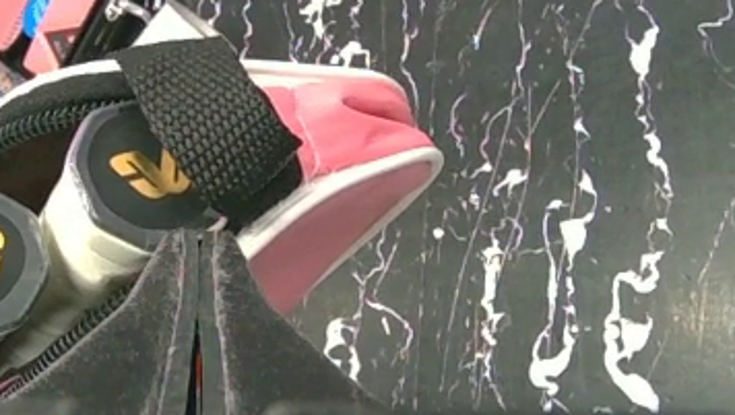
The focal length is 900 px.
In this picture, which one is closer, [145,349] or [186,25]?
[145,349]

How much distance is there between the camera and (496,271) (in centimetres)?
54.0

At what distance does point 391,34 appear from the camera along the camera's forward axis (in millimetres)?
610

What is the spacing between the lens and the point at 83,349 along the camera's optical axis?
0.090 m

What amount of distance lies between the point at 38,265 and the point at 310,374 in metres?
0.090

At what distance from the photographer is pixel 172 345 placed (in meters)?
0.093

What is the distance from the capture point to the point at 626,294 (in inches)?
19.84

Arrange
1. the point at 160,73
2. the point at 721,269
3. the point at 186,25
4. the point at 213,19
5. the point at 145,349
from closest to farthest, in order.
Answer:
the point at 145,349
the point at 160,73
the point at 721,269
the point at 186,25
the point at 213,19

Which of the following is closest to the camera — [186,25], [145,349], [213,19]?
[145,349]

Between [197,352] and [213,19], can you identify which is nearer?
[197,352]

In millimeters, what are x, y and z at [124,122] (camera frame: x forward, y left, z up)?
(161, 45, 16)

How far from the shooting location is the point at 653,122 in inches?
20.39

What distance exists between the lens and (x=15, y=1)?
78.4 cm

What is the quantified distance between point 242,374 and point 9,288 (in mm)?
89

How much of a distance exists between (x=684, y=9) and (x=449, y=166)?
15.8 centimetres

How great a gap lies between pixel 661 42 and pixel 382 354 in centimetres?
24.1

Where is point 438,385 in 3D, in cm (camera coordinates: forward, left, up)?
(54.1, -3.8, -10.2)

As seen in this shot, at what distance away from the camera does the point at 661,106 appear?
1.697 feet

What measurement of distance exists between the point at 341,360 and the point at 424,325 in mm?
59

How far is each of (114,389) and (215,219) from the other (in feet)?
0.262

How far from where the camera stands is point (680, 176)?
19.88 inches

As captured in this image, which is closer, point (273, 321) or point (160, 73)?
point (273, 321)

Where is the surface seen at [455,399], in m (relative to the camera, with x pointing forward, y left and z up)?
(0.534, -0.046, -0.108)
